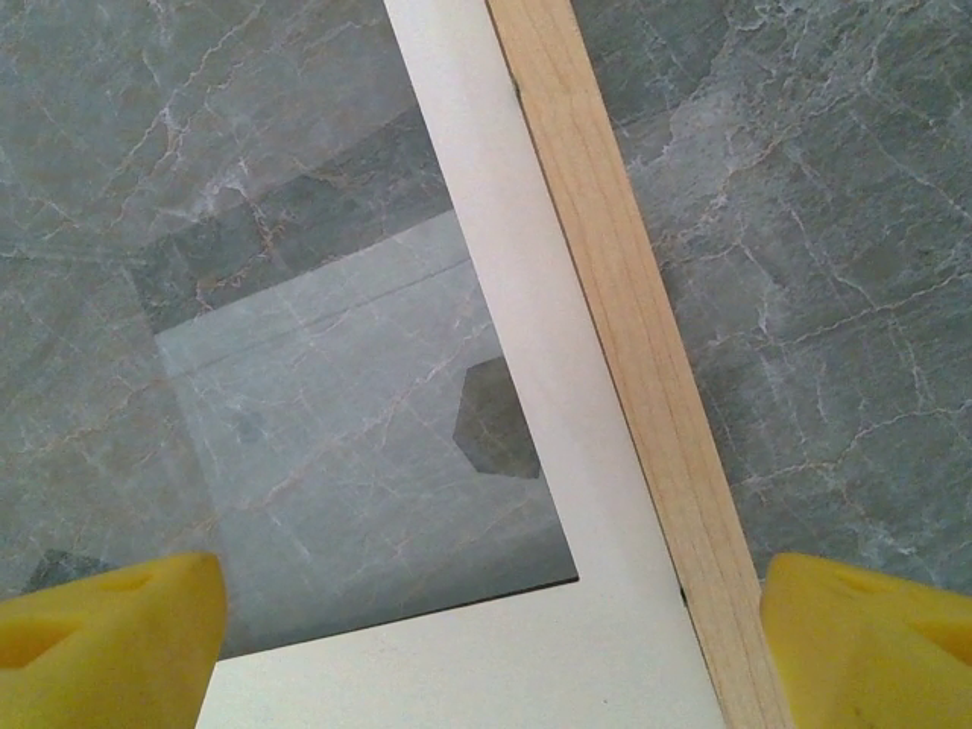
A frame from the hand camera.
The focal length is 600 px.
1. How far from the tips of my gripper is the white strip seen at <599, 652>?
~3.6 in
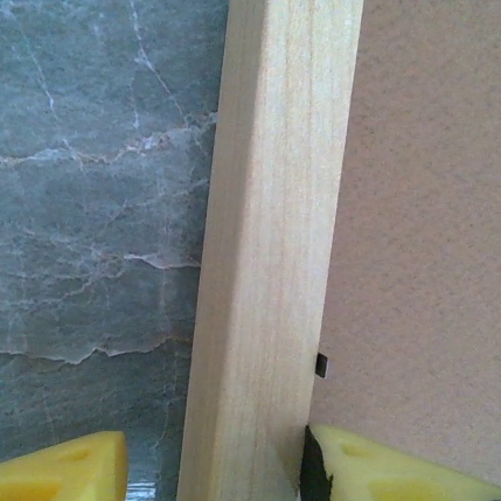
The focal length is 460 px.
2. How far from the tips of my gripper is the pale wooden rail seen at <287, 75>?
~3.0 in
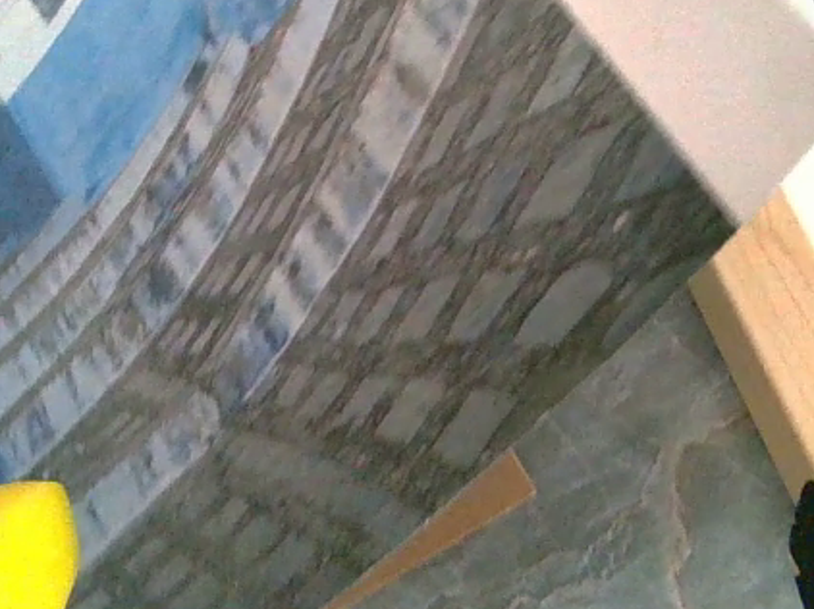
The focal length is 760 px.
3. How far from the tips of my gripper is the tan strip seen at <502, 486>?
~2.9 in
